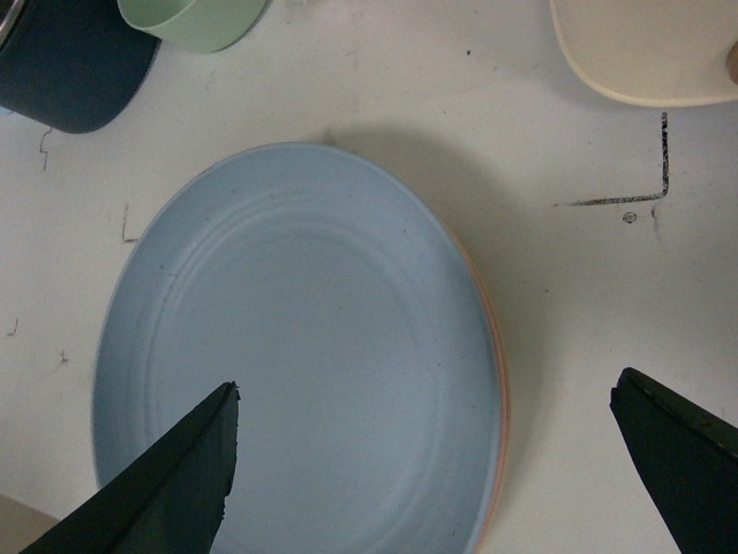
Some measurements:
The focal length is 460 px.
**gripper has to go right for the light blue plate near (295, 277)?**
no

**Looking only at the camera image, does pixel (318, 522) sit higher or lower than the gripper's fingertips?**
lower

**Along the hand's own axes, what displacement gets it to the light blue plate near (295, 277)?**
left by 1.9 inches; down by 1.9 inches; forward by 5.3 inches

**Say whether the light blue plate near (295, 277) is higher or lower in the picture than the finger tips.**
higher

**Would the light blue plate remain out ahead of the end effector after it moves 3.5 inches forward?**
yes

